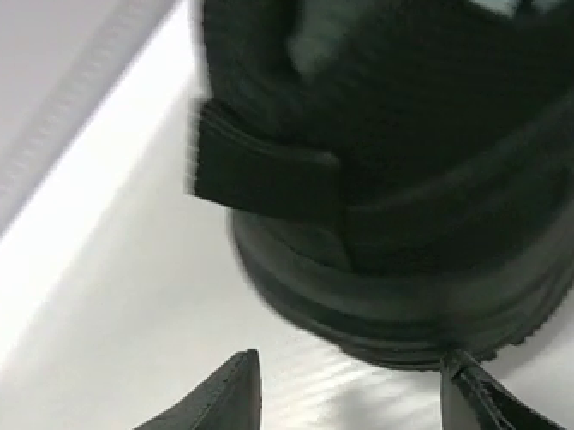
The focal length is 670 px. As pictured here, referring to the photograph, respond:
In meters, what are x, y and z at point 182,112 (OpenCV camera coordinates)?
(-0.033, -0.033, 0.226)

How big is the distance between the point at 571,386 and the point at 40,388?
0.521ft

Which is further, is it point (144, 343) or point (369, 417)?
point (144, 343)

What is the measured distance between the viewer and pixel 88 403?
8.11 inches

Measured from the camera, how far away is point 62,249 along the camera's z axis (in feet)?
0.742

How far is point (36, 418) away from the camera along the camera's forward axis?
8.28 inches

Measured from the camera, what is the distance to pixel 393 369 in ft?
0.577

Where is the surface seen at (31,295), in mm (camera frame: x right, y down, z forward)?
(-82, 27, 224)

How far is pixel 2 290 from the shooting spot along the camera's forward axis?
22.9 centimetres

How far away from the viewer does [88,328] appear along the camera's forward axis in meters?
0.214

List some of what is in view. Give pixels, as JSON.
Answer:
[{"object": "plain black shoe", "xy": [444, 95]}]

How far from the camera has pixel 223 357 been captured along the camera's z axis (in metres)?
0.196

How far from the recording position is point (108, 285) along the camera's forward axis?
216 millimetres

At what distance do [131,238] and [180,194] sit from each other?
2.1 cm

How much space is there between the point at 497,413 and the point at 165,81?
168 mm

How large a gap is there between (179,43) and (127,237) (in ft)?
0.220

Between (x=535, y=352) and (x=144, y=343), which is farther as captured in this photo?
(x=144, y=343)
